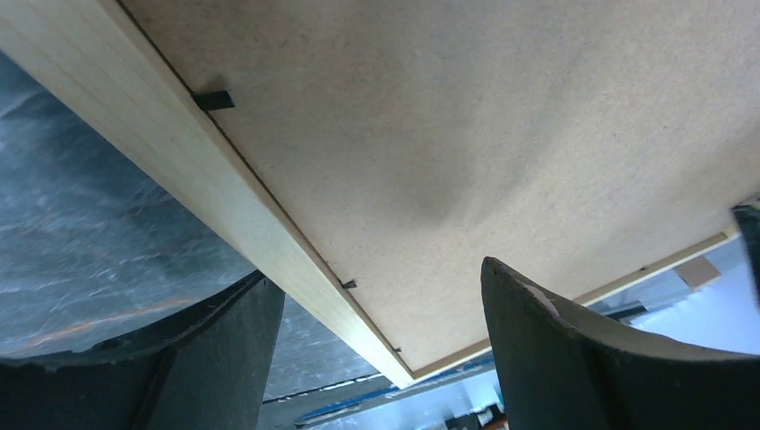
claw tip to the wood strip at (74, 42) distance - 110 millimetres
the brown backing board at (526, 132) distance (gripper tips) - 70 millimetres
